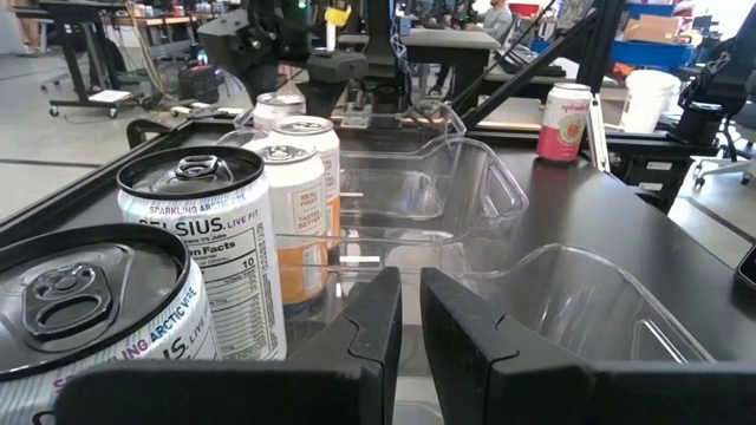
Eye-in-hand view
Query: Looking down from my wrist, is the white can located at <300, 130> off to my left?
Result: yes
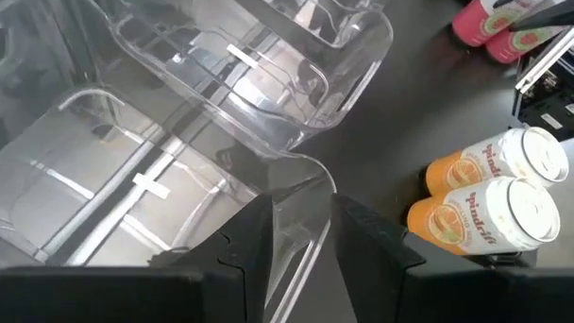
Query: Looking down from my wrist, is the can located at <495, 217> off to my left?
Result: no
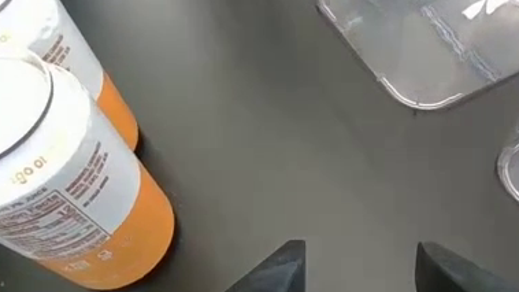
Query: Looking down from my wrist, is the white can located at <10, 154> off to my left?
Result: yes
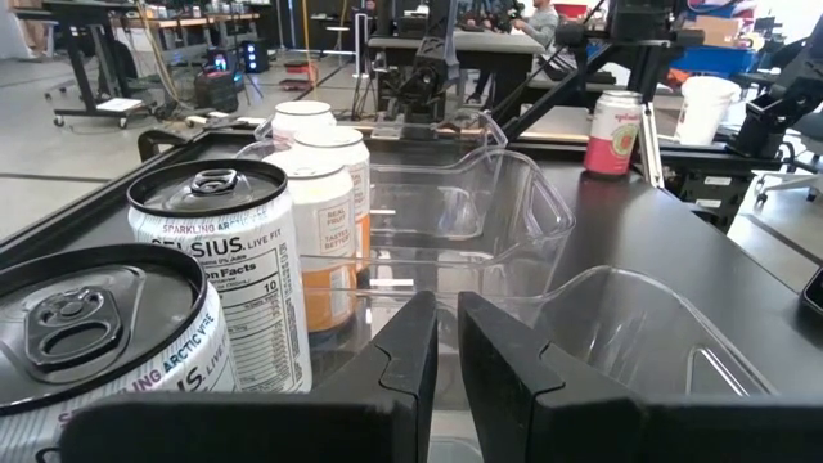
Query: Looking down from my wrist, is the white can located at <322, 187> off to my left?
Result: yes
